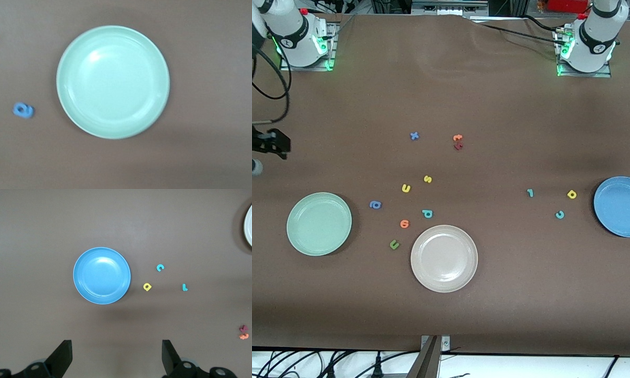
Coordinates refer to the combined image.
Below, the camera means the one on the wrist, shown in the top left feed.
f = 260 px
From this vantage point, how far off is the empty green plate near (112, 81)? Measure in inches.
Along the camera's viewing axis, the empty green plate near (112, 81) is 19.2 inches out.
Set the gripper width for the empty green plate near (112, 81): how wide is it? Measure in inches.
The width across the empty green plate near (112, 81) works out to 8.0 inches.
